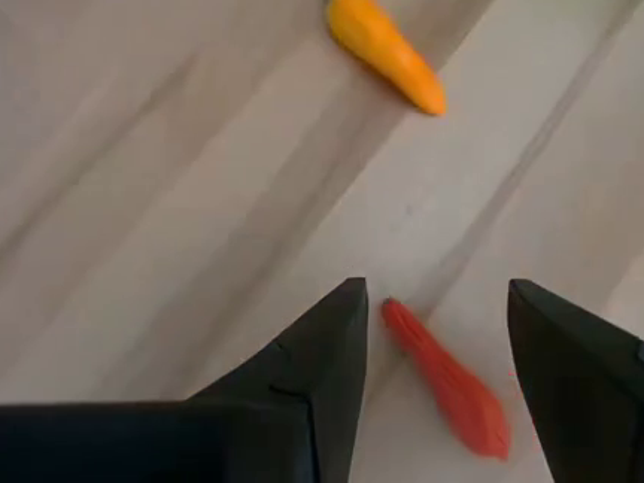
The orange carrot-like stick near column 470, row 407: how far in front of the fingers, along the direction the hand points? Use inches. 0.7 inches
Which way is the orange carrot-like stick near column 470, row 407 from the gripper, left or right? right
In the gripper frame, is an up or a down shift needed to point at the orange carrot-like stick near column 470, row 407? down
